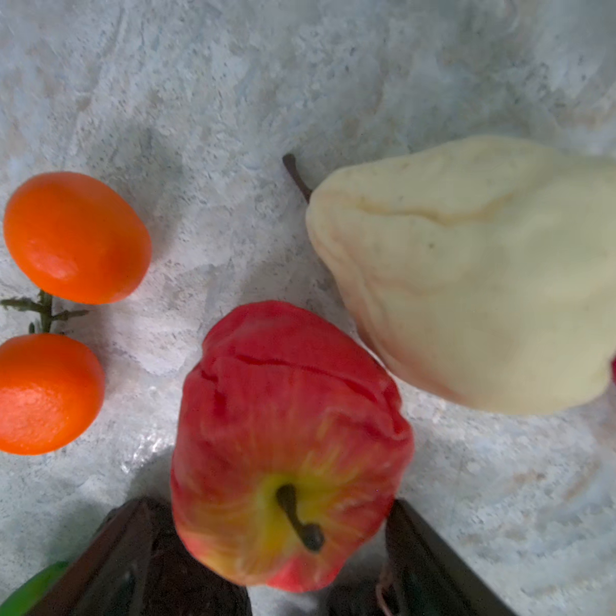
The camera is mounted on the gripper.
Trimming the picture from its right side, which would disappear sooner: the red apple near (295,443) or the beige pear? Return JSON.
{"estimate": "the beige pear"}
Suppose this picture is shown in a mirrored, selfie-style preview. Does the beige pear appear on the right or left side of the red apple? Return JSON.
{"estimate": "left"}
